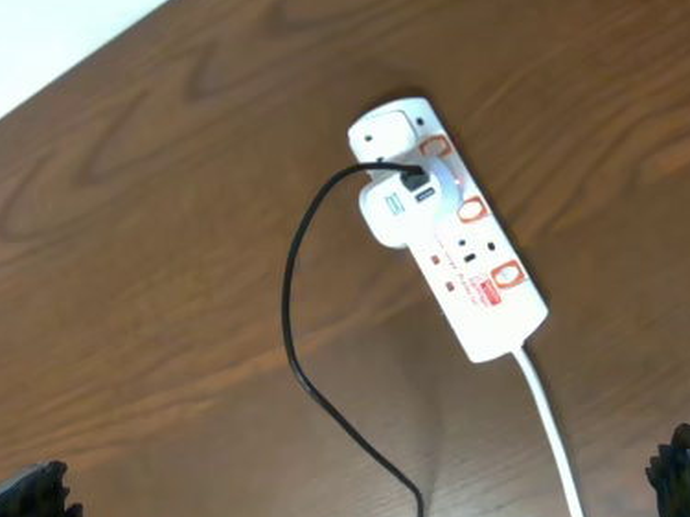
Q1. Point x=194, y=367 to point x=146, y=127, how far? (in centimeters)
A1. About 22.2 centimeters.

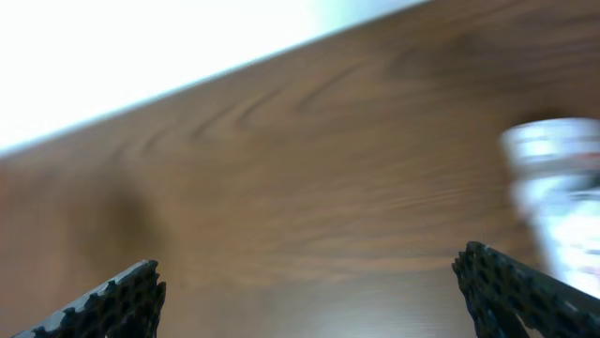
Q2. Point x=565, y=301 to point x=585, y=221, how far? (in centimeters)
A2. About 28.9 centimeters.

